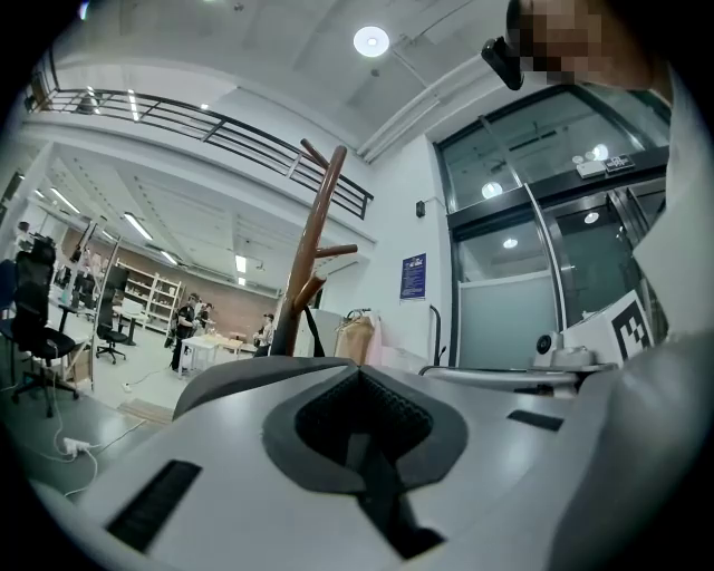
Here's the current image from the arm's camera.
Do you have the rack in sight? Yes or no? Yes
